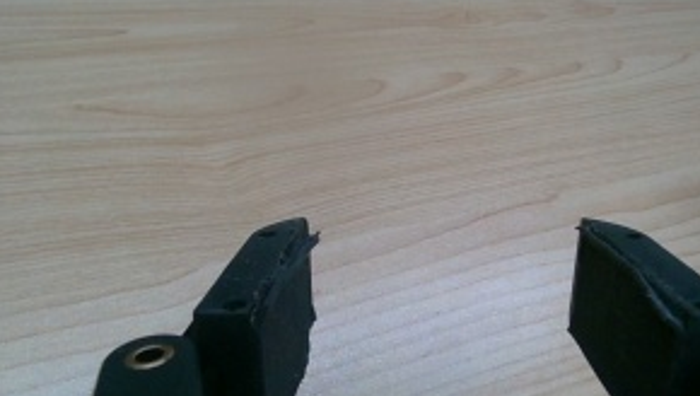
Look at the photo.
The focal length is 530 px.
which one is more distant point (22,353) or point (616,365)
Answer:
Point (22,353).
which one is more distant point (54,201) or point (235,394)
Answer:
Point (54,201).
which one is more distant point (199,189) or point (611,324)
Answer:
Point (199,189).
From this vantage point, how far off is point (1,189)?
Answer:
20.8cm.
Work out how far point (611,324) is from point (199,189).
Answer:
20.5cm.
